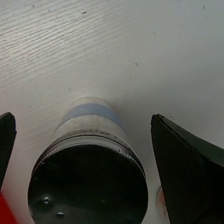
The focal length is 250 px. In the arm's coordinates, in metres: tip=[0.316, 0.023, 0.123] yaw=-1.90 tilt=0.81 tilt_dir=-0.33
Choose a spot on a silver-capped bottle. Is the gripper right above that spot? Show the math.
Silver-capped bottle: pixel (87, 191)
Going straight down, the gripper lands at: (82, 119)
Gap right in the image ≈ 0.005 m
Gap up in the image ≈ -0.026 m
Image right, in the arm's axes = (cos(yaw), sin(yaw)) = (cos(-1.90), sin(-1.90)) = (-0.323, -0.946)
Image up, in the arm's axes = (-sin(yaw), cos(yaw)) = (0.946, -0.323)
Move = gap right · image right + gap up · image up = 0.005 · (-0.323, -0.946) + (-0.026) · (0.946, -0.323) = (-0.026, 0.004) m
Target = tip + move = (0.316, 0.023) + (-0.026, 0.004) = (0.290, 0.027) m
Distance to move = √((-0.026)² + 0.004²) = 0.026 m
Lined up (within 0.02 m)? 0.026 ≥ 0.02, so no
